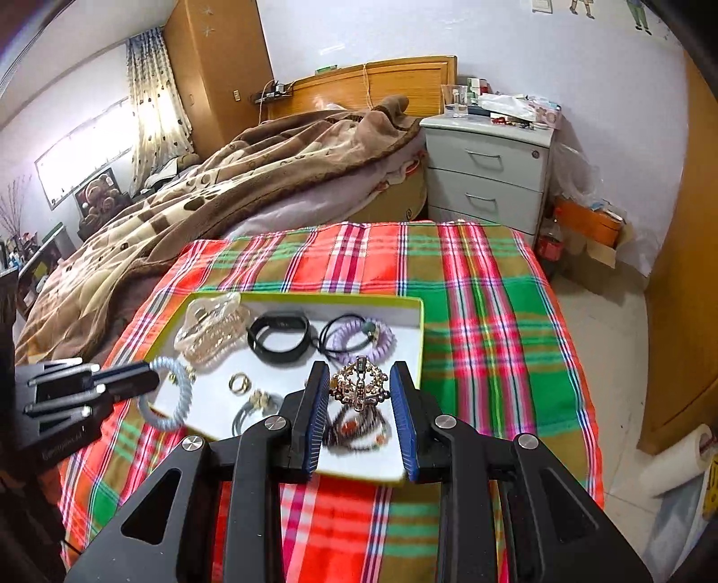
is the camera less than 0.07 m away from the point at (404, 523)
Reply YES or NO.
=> NO
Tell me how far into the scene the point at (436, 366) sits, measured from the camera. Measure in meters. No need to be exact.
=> 0.22
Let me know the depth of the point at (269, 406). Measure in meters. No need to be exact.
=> 0.21
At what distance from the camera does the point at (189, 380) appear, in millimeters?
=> 155
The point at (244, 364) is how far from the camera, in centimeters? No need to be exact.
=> 25
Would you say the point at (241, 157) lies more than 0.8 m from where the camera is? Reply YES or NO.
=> YES
